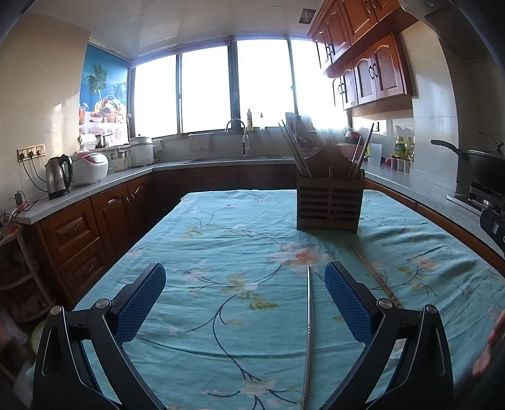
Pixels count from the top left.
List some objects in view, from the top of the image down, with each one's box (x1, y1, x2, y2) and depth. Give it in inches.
- yellow dish soap bottle: [247, 109, 253, 131], 71.5 in
- chrome faucet: [224, 118, 250, 157], 68.7 in
- white rice cooker: [128, 134, 154, 167], 65.3 in
- white rice cooker: [71, 150, 109, 186], 34.8 in
- wooden utensil holder: [297, 170, 365, 232], 15.0 in

